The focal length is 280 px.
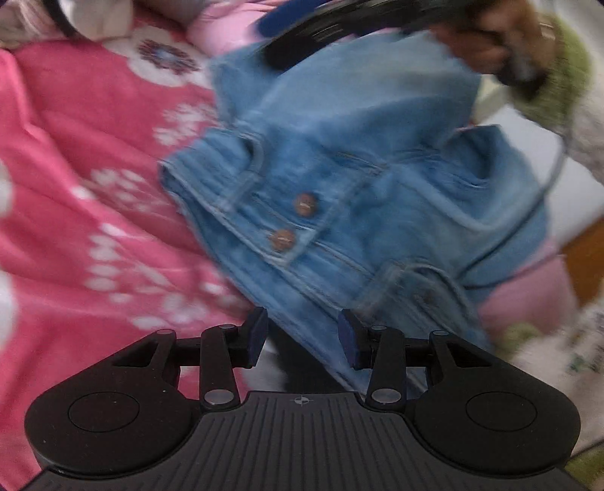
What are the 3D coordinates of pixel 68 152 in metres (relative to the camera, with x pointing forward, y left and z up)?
(0.154, 0.183, 0.075)

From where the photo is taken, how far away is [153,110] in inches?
9.61

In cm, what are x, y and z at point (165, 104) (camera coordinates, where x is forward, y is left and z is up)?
(26.2, 15.5, 16.1)

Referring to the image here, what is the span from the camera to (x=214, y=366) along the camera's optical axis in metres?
0.07

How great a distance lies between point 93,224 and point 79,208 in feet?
0.06

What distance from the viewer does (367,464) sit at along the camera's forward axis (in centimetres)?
4.0

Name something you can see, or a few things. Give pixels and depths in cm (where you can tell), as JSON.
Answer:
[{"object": "pink flowered bedsheet", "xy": [75, 188], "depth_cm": 15.0}, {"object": "green sleeve", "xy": [559, 75]}]

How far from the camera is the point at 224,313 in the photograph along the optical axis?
0.623 ft

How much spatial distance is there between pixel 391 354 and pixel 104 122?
0.28m

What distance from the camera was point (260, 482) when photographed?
36 mm

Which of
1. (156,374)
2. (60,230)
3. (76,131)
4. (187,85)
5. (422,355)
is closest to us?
(156,374)

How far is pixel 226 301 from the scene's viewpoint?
195 millimetres

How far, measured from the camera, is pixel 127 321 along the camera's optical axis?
142mm

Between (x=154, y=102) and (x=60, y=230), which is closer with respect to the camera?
(x=60, y=230)

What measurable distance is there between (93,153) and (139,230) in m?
0.08

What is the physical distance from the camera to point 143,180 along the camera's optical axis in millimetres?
198

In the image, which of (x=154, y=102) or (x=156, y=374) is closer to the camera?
(x=156, y=374)

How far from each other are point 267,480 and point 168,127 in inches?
11.67
